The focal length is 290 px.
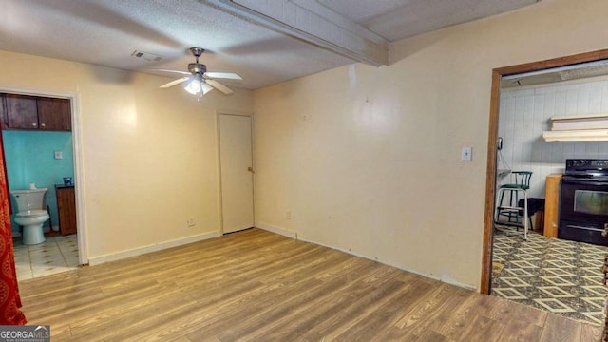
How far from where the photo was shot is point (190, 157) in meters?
4.16

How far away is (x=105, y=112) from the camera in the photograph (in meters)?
3.42

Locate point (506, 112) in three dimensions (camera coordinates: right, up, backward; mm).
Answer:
(3508, 1010, -4969)

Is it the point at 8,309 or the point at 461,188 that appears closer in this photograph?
the point at 8,309

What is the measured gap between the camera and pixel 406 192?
3.08m

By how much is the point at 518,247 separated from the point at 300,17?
3.94 metres

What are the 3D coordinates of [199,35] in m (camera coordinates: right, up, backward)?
(-0.93, 1.20, -2.56)

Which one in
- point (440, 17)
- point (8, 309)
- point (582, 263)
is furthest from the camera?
point (582, 263)

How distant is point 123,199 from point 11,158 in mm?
2300

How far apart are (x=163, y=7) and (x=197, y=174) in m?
2.57

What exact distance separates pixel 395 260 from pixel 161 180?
3162 mm

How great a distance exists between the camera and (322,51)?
9.94ft

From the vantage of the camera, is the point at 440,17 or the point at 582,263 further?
the point at 582,263

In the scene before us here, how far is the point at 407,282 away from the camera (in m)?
2.85

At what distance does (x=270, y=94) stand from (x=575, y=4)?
3.52 meters

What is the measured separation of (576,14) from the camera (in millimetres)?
2098

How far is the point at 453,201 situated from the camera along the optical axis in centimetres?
276

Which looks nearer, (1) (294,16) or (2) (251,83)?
(1) (294,16)

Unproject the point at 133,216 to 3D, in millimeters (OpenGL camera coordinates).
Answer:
(-2191, -580, -3691)

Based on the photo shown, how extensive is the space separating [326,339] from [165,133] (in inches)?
128

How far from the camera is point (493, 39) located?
96.5 inches

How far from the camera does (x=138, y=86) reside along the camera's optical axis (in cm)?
363

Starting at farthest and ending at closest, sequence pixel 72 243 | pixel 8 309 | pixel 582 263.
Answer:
pixel 72 243 → pixel 582 263 → pixel 8 309
